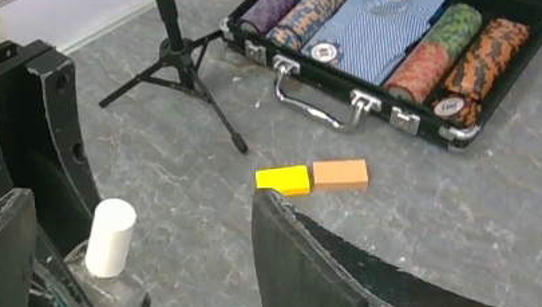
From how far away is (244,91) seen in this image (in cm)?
66.8

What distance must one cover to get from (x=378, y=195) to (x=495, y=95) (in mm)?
149

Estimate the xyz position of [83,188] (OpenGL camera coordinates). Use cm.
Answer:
(-8.1, -1.5, -24.0)

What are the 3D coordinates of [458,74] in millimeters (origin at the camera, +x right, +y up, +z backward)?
(179, 78, -616)

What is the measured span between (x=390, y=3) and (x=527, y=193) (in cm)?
25.5

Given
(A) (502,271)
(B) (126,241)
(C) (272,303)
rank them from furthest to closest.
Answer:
(A) (502,271) > (B) (126,241) > (C) (272,303)

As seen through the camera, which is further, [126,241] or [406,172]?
[406,172]

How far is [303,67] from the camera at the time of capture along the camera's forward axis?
2.106ft

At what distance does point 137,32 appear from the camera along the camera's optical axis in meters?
0.739

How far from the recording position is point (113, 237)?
212 mm

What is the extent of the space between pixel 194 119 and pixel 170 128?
2.9 centimetres

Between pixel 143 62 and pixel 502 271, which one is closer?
pixel 502 271

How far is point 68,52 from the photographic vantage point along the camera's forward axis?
2.379 ft

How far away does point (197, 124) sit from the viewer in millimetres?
646

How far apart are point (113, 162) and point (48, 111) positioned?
408mm

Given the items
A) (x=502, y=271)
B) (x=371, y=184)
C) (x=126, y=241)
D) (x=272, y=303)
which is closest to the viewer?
(x=272, y=303)

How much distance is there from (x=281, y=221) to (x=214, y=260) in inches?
17.35

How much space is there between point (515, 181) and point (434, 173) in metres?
0.069

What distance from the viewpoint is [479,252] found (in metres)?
0.548

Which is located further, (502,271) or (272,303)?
(502,271)

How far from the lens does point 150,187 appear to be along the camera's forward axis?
1.966ft

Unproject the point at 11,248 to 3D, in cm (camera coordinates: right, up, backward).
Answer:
(-5.3, -2.0, -11.2)

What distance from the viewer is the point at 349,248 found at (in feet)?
0.351
